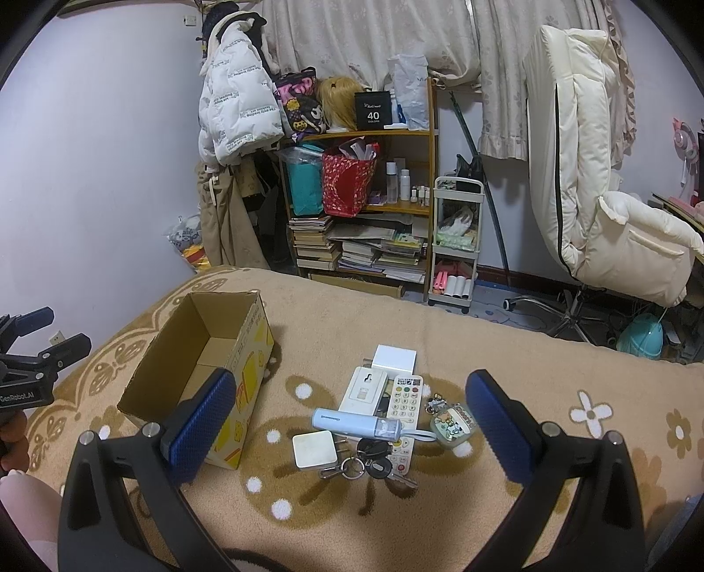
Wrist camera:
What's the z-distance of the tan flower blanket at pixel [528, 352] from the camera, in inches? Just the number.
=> 16.0
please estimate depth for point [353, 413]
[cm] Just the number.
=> 31.6
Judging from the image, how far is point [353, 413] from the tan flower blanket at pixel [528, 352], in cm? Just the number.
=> 33.4
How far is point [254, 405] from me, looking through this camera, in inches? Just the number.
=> 14.3
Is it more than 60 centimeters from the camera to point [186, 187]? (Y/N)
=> Y
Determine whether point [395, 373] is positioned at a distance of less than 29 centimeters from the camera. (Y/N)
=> N
